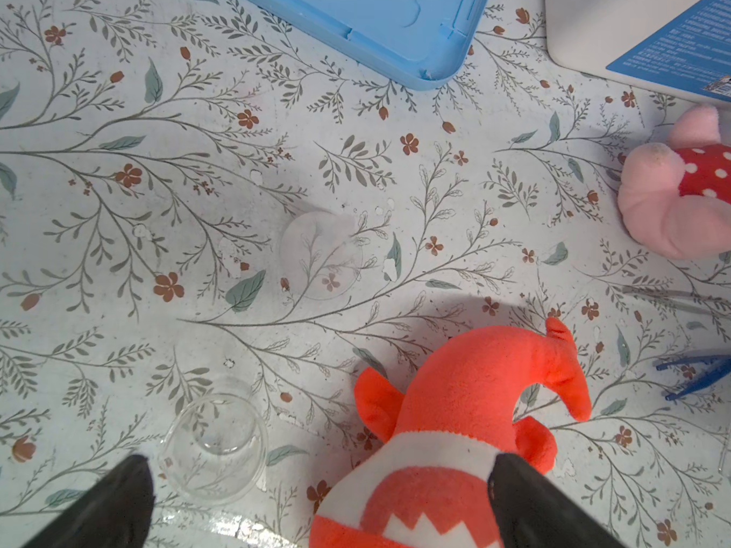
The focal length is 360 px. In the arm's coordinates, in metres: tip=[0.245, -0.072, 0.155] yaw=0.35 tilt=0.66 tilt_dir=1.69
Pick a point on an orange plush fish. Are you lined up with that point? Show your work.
Orange plush fish: at (405, 535)
Spot straight below the gripper: (282, 393)
Offset right in the picture ≈ 0.053 m
Offset up in the picture ≈ -0.051 m
Picture right, in the arm's axes = (cos(yaw), sin(yaw)) = (cos(0.35), sin(0.35)) = (0.939, 0.343)
Picture up, in the arm's axes = (-sin(yaw), cos(yaw)) = (-0.343, 0.939)
Move = offset right × picture right + offset up × picture up = 0.053 × (0.939, 0.343) + (-0.051) × (-0.343, 0.939) = (0.067, -0.030) m
Goal = tip + move = (0.245, -0.072) + (0.067, -0.030) = (0.312, -0.102) m
Distance to move = √(0.067² + (-0.030)²) = 0.073 m
Lined up (within 0.02 m)? 0.073 ≥ 0.02, so no
